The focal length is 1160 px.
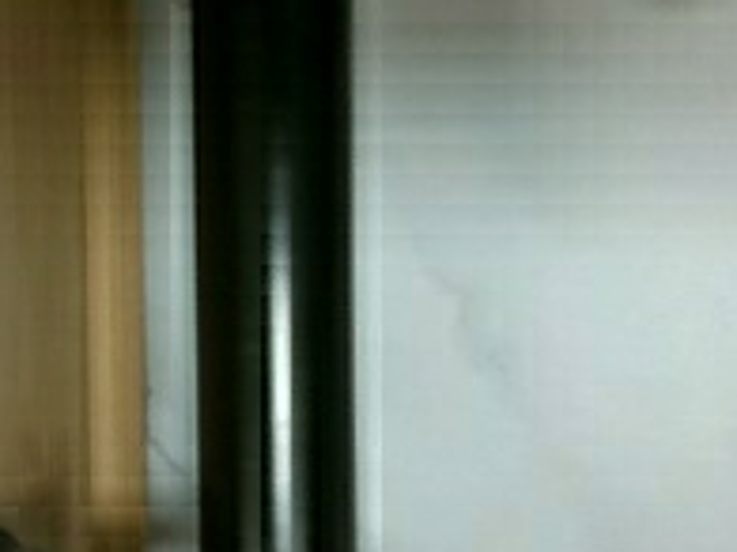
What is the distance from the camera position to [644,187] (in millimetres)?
229

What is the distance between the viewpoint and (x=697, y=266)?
22.8 centimetres

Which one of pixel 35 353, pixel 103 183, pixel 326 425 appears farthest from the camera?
pixel 103 183

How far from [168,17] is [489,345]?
9.3cm

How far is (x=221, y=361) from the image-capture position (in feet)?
0.487

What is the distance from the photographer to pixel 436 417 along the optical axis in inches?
9.26

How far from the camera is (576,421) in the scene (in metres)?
0.232

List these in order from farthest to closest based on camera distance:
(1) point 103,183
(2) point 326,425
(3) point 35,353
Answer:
(1) point 103,183
(3) point 35,353
(2) point 326,425

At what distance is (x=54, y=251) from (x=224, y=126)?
0.064 meters

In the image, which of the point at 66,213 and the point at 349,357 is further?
the point at 66,213

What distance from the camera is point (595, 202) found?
23.0 centimetres

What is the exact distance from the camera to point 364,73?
234 mm

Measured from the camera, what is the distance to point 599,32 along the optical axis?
0.751 feet

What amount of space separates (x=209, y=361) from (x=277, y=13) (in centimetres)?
4.5

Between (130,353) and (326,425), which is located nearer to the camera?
(326,425)

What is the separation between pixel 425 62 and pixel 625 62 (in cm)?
3.8

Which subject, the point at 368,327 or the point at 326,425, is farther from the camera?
the point at 368,327

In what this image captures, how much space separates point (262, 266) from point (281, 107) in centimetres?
2.0

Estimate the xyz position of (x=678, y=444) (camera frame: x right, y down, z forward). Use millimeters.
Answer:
(59, 32, 230)

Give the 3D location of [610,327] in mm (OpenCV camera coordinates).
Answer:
(46, 10, 231)

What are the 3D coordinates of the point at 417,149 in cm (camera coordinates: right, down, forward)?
(1.0, -2.5, 23.4)

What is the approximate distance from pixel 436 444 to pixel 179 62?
0.093m

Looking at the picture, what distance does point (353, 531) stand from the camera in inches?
6.09
